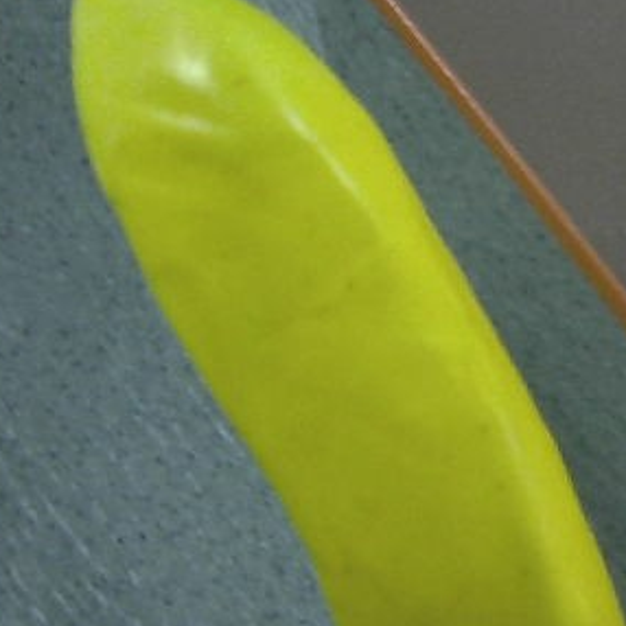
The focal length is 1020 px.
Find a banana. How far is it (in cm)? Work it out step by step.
Position in the image: (309, 285)
Opposite edges: (246, 438), (487, 319)
Span in the image = sqrt((487 - 246)^2 + (438 - 319)^2) = 269 px
Physical span: about 4.3 cm
Distance from the camera = focal length * physical span / span in the image = 1020 * 4.3 / 269 = 16.3 cm
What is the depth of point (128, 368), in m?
0.185
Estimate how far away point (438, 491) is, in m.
0.149
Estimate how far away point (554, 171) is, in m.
0.260
